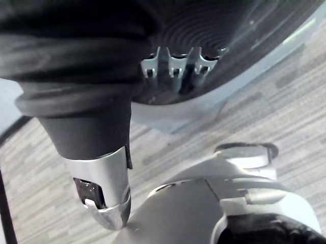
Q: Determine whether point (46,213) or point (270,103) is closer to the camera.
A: point (270,103)
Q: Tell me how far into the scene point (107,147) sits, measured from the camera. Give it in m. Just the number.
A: 0.065
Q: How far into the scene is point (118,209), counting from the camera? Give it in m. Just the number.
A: 0.089
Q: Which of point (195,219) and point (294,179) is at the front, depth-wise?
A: point (195,219)
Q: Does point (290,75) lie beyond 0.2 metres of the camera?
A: Yes.
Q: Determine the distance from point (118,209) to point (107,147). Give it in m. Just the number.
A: 0.046
